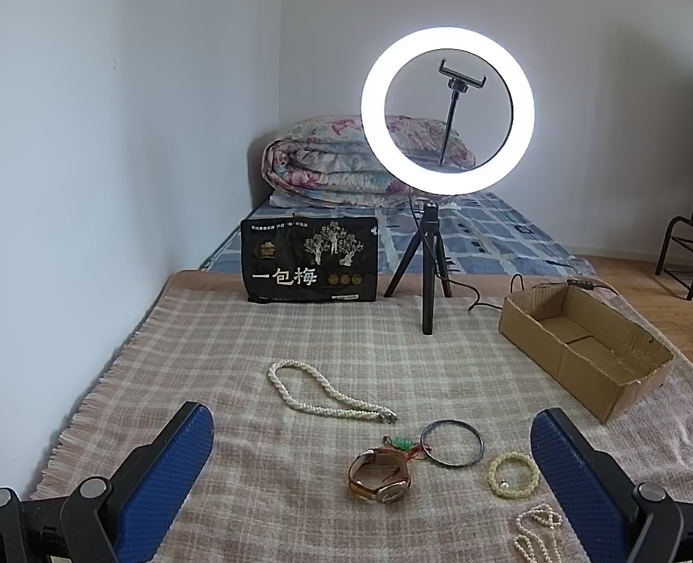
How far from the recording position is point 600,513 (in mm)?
59

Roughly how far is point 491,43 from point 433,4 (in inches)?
53.30

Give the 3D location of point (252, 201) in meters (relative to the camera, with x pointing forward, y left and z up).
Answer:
(1.340, 0.341, 0.290)

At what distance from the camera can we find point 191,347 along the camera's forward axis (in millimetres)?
536

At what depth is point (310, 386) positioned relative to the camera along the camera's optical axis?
473 mm

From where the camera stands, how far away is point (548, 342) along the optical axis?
1.534 feet

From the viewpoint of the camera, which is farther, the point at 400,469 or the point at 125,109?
the point at 125,109

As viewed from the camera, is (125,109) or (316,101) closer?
(125,109)

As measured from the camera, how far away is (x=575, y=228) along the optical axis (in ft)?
6.006

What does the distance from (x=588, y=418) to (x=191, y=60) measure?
97.8cm

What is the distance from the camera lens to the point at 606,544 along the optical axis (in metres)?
0.053

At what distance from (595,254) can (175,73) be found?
7.204ft

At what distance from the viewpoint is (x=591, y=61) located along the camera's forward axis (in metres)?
1.417

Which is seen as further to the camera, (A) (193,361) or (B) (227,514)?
(A) (193,361)

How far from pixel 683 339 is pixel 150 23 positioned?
1.920 m

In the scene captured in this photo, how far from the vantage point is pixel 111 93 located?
448mm

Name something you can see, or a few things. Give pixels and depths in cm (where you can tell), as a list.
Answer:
- brown watch (380, 476): 34.4 cm
- checked blanket (304, 342): 56.0 cm
- empty cardboard box (585, 348)
- thick pearl necklace (326, 395)
- tripod (445, 112)
- small green charm (399, 443): 38.2 cm

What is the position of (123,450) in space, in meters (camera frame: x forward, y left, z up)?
(0.348, 0.255, -0.186)
